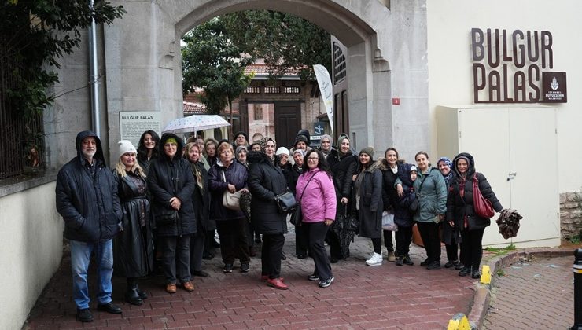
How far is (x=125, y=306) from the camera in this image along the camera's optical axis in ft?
20.3

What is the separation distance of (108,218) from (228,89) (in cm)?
1900

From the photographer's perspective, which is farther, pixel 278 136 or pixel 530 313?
pixel 278 136

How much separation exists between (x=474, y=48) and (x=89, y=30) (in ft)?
22.6

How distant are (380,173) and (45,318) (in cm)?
468

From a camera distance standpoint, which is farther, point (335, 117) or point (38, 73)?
point (335, 117)

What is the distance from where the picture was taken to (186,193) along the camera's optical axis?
6547 mm

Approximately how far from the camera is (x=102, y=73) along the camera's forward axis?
8.66 metres

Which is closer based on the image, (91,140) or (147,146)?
(91,140)

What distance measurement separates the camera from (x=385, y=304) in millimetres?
6293

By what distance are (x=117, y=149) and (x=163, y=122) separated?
82 centimetres

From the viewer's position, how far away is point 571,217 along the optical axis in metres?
11.8

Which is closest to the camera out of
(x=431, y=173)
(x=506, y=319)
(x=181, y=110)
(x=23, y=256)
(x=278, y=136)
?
(x=23, y=256)

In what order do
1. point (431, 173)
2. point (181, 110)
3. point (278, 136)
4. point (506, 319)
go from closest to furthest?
point (506, 319) → point (431, 173) → point (181, 110) → point (278, 136)

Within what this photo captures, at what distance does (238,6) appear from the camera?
9664 millimetres

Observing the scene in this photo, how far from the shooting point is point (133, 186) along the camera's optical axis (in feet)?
20.0

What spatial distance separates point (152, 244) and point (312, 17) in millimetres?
5607

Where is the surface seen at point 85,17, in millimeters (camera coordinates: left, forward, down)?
(2693, 7359, -1931)

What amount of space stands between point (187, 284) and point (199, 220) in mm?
804

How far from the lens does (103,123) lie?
344 inches

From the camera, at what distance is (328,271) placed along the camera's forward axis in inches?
276

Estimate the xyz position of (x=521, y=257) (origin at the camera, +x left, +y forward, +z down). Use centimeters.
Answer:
(-412, 1002, 165)

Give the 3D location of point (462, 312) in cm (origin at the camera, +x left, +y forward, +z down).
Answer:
(-186, 610, 160)
